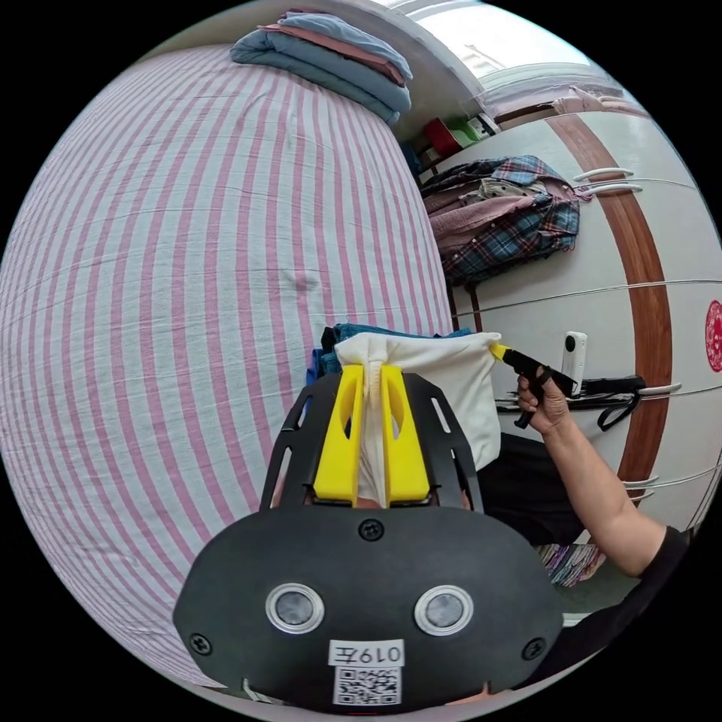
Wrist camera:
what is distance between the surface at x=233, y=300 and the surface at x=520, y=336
~35.3 inches.

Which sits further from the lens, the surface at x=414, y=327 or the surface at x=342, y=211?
The surface at x=414, y=327.

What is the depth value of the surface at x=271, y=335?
~7.3 inches.

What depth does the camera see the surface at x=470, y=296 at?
~32.1 inches.

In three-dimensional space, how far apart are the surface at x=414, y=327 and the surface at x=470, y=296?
~26.4 inches.

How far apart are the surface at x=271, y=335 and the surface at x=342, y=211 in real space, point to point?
~7.7 inches.

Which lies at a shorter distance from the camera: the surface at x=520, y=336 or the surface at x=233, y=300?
The surface at x=233, y=300.

